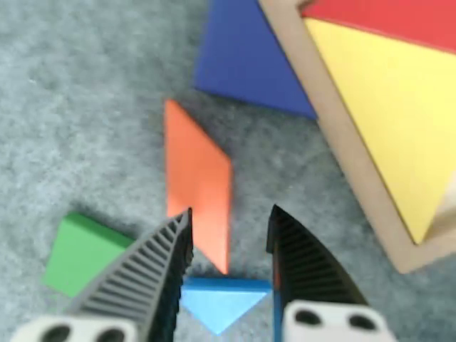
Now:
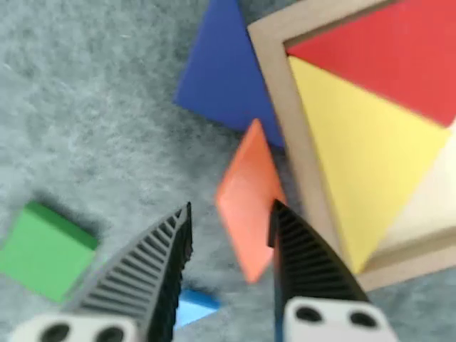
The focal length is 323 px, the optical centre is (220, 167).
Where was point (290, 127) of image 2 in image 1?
[315, 92]
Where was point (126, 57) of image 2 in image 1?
[141, 54]
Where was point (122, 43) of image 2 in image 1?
[135, 41]
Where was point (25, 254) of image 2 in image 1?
[69, 266]
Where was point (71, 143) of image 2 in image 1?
[99, 148]
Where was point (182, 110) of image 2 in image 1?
[202, 95]
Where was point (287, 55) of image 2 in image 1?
[303, 17]
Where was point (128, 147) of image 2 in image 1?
[154, 142]
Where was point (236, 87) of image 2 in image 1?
[253, 61]
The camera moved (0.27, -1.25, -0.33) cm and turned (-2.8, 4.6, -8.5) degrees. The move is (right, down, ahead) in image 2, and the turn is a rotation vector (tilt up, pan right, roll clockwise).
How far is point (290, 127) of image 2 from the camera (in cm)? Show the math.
In image 1: (315, 92)
Lens distortion: small
Without the rotation = (315, 92) rotated by (2.8, -4.6, 8.5) degrees = (299, 90)
Parallax in y = 90 - 127 = -37 px
Pixels from centre = 90 - 167 = -77 px
Depth = (focal length * move down - pixels from centre * move ahead) / parallax = (323 * (-1.25) - (-77) * (-0.33)) / (-37) = (-403.75 - 25.41) / (-37) = -429.16 / (-37) = 11.6 cm
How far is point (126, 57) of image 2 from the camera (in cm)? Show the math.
In image 1: (141, 54)
Lens distortion: small
Without the rotation = (141, 54) rotated by (2.8, -4.6, 8.5) degrees = (131, 20)
Parallax in y = 20 - 57 = -37 px
Pixels from centre = 20 - 167 = -147 px
Depth = (focal length * move down - pixels from centre * move ahead) / parallax = (323 * (-1.25) - (-147) * (-0.33)) / (-37) = (-403.75 - 48.51) / (-37) = -452.26 / (-37) = 12.2 cm
